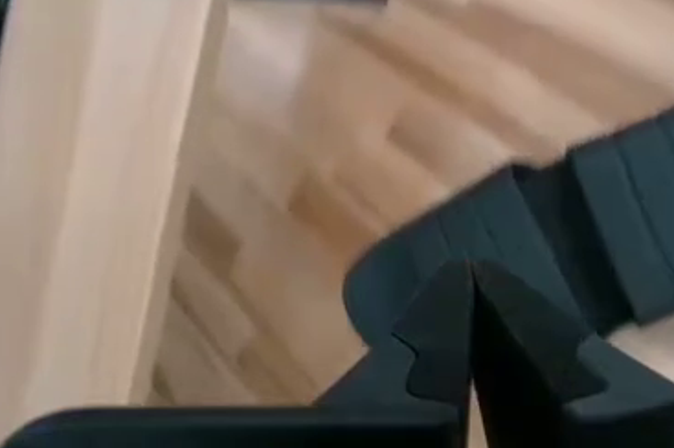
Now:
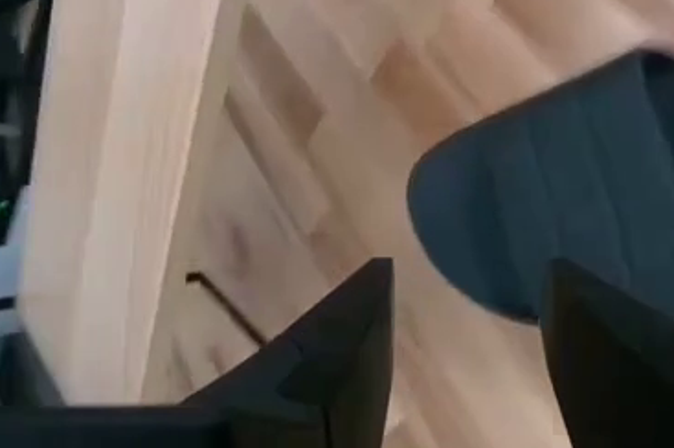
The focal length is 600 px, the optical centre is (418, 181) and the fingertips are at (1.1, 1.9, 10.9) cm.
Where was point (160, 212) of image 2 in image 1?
[123, 333]
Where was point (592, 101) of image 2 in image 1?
[482, 203]
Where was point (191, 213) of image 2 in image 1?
[153, 332]
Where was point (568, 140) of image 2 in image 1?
[473, 235]
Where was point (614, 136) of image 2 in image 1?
[505, 227]
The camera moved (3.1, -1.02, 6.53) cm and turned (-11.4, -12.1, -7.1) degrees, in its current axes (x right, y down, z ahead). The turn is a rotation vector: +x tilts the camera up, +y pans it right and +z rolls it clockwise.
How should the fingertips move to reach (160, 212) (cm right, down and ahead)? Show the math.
Same point in image 1: (123, 333)
Lens distortion: small
Without the rotation = (123, 333) rotated by (11.4, 12.1, 7.1) degrees = (265, 178)
Disparity in x = 265 - 160 = 105 px
Pixels from centre = 265 - 418 = -153 px
Depth = (focal length × move right - pixels from centre × move ahead) / disparity = (600 × 3.1 - (-153) × 6.53) / 105 = (1860 - (-999.09)) / 105 = 2859.09 / 105 = 27.2 cm
Right of the camera = (x - centre x) × depth / focal length = (160 - 418) × 27.2 / 600 = -11.7 cm
Down from the camera = (y - centre y) × depth / focal length = (212 - 181) × 27.2 / 600 = 1.4 cm
From the fingertips = (right, down, depth) - fingertips = (-11.7, 1.4, 27.2) - (1.1, 1.9, 10.9) = (-12.8, -0.5, 16.3) cm
Would closing now pinch that exact spot? no
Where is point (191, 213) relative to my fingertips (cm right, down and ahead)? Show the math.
Same point in image 1: (153, 332)
Lens distortion: small
Without the rotation = (153, 332) rotated by (11.4, 12.1, 7.1) degrees = (290, 180)
Disparity in x = 290 - 191 = 99 px
Pixels from centre = 290 - 418 = -128 px
Depth = (focal length × move right - pixels from centre × move ahead) / disparity = (600 × 3.1 - (-128) × 6.53) / 99 = (1860 - (-835.84)) / 99 = 2695.84 / 99 = 27.2 cm
Right of the camera = (x - centre x) × depth / focal length = (191 - 418) × 27.2 / 600 = -10.3 cm
Down from the camera = (y - centre y) × depth / focal length = (213 - 181) × 27.2 / 600 = 1.5 cm
From the fingertips = (right, down, depth) - fingertips = (-10.3, 1.5, 27.2) - (1.1, 1.9, 10.9) = (-11.4, -0.4, 16.3) cm
Would closing now pinch that exact spot? no
